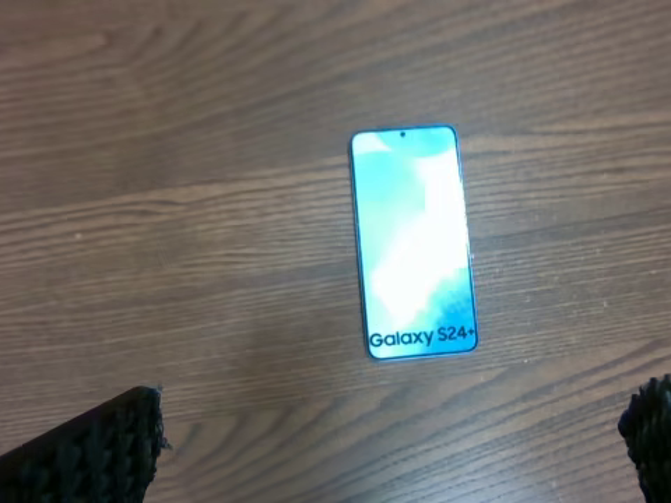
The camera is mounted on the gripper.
How far from the camera would you say pixel x=382, y=287 is?
Options: 1.845 meters | 0.560 meters | 1.016 meters | 0.308 meters

0.308 meters

How far is pixel x=277, y=109 from where the picture was taken?
Options: 1.603 meters | 0.730 meters | 0.332 meters | 0.151 meters

0.332 meters

If you measured straight from pixel x=467, y=394 to pixel x=277, y=109 with a ruler, what would you get?
Options: 0.125 meters | 0.065 meters | 0.241 meters

0.241 meters

What's the depth of pixel x=174, y=376 in this frame?
Options: 0.576 meters | 0.177 meters | 0.319 meters

0.319 meters

is the camera less than 0.7 meters away from pixel x=467, y=394
Options: No | Yes

Yes

whats closer to the camera pixel x=106, y=456 or pixel x=406, y=53
Options: pixel x=106, y=456 | pixel x=406, y=53

pixel x=106, y=456

